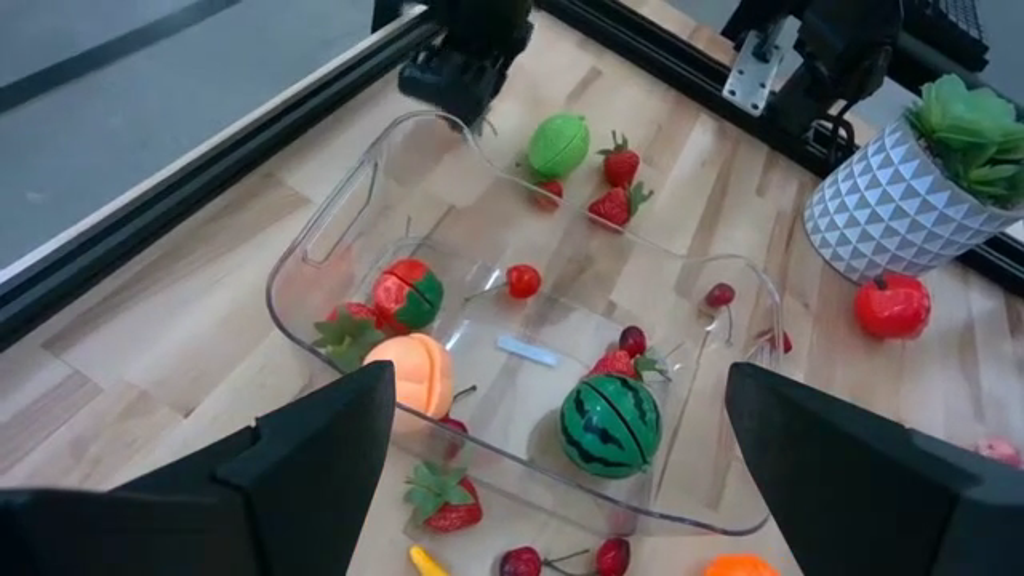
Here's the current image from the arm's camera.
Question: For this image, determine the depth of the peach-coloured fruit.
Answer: 0.283 m

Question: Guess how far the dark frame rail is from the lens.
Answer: 0.345 m

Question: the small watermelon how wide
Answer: 0.058 m

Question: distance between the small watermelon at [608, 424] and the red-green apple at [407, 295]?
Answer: 0.139 m

